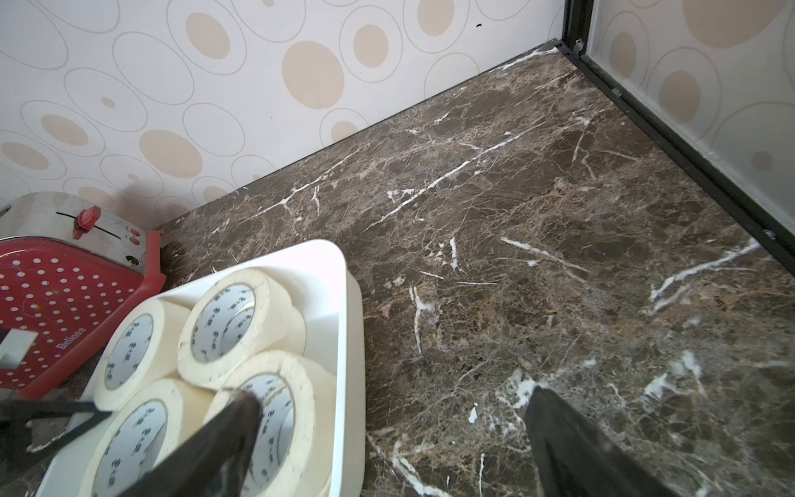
Input: Looking at this photo, which direction (right or left) should the gripper shift to avoid the tape?
Output: Right.
Input: Which side of the roll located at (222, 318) are the gripper jaws on in the image, right or left?
Output: Right.
